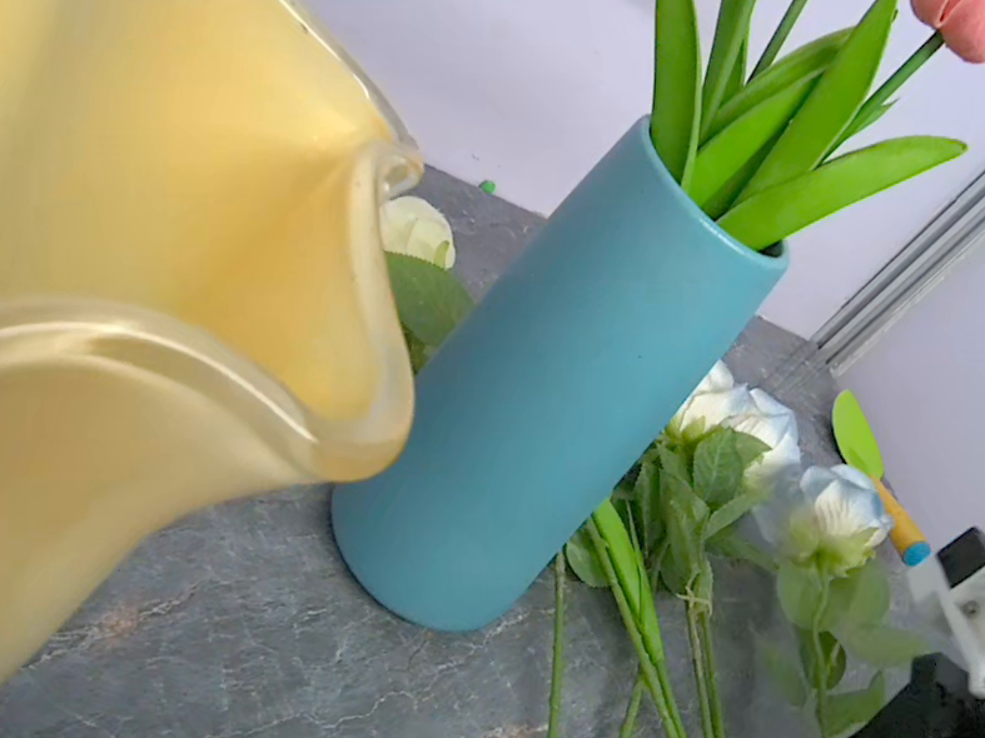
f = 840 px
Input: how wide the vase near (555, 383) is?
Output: Somewhere near 8.3 centimetres.
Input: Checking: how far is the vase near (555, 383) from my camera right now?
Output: Roughly 30.4 centimetres.
